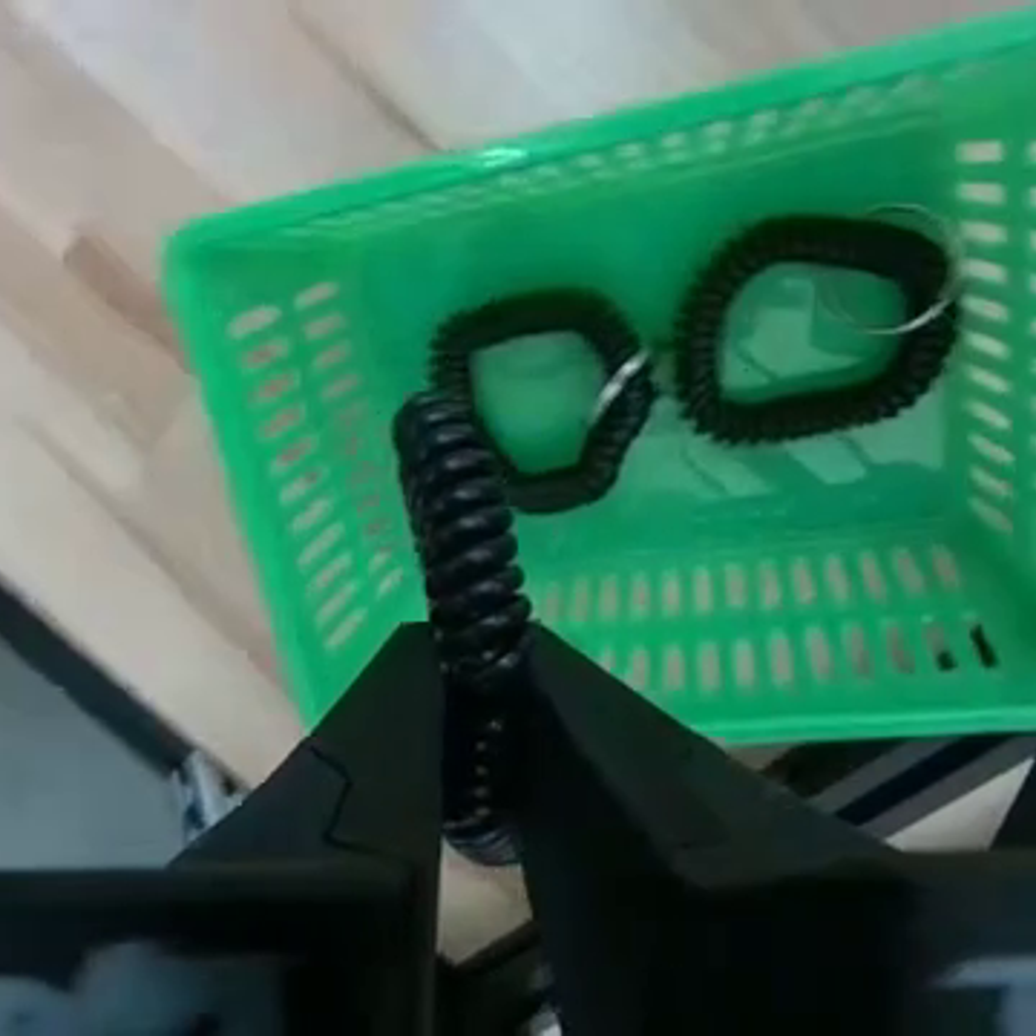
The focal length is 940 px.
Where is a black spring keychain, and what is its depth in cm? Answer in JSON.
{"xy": [873, 246], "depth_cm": 17.8}
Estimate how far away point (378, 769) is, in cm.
7.1
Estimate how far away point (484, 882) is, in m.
0.282
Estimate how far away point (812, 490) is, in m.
0.207
